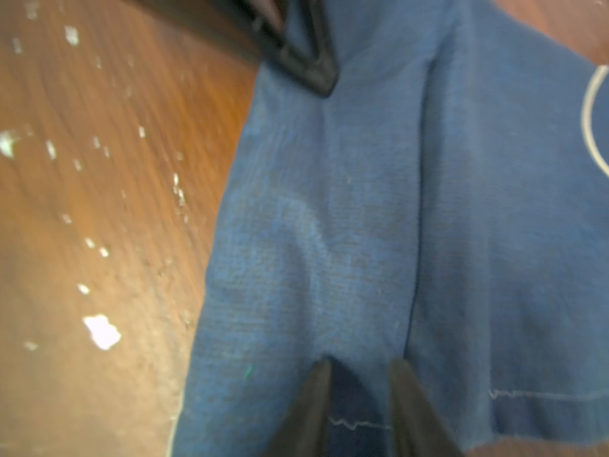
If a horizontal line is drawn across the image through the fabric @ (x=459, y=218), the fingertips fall below it.
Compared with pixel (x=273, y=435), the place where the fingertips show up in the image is higher.
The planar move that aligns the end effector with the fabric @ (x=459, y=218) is 5 centimetres right and 4 centimetres up.
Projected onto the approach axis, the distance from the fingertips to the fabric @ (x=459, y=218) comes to 5 centimetres.
